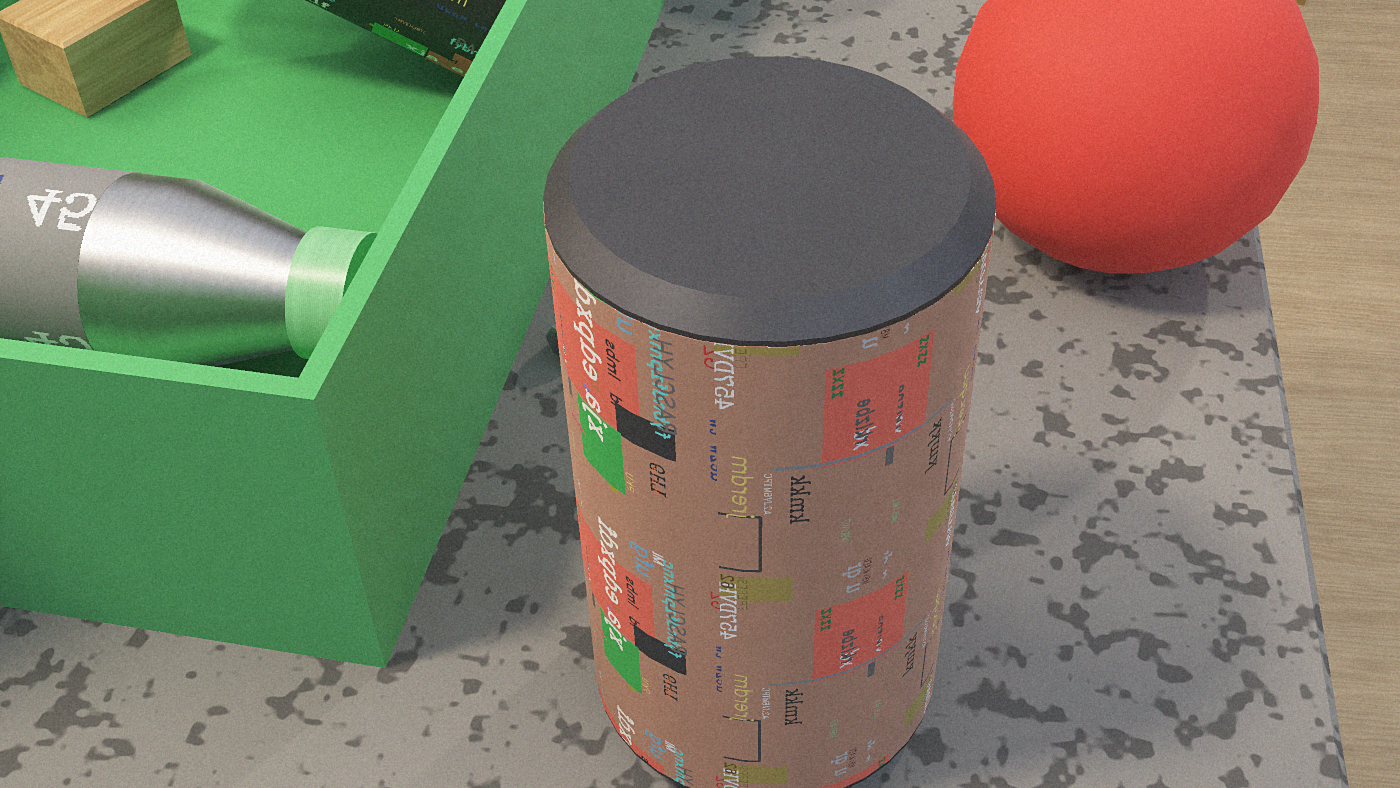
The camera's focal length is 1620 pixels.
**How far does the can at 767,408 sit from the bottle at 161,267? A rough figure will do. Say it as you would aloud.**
eighteen centimetres

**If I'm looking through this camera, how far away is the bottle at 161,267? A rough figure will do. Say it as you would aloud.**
thirty-five centimetres

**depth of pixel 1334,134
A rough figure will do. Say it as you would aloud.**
one hundred sixty-five centimetres

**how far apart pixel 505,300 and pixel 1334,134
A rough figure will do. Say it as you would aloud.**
one hundred forty-seven centimetres

